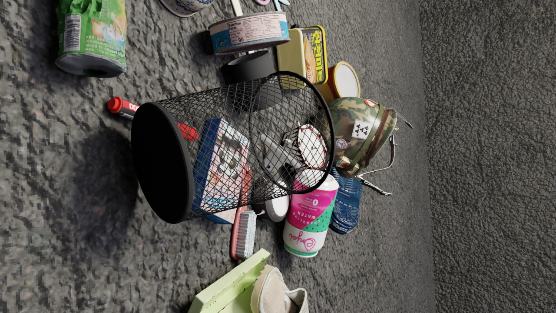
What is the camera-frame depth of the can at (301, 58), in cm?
87.9
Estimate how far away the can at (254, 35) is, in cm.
65.5
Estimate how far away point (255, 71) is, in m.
0.69
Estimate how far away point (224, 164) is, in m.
0.63
